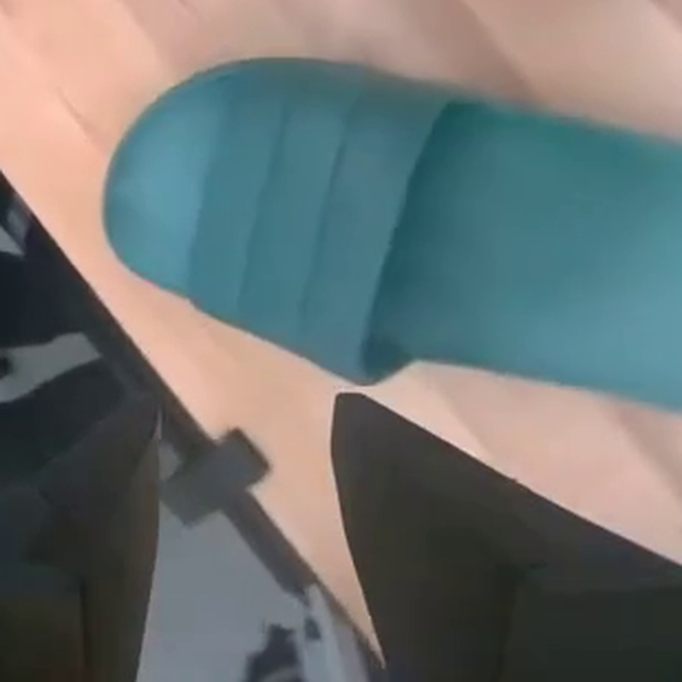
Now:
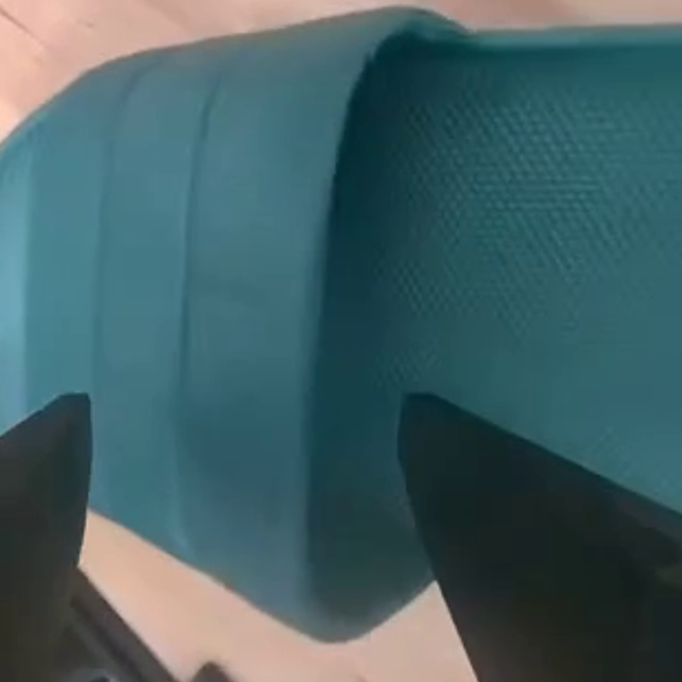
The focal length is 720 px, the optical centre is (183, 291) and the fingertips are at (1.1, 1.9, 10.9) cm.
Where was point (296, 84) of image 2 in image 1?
[404, 114]
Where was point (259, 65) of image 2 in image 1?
[384, 97]
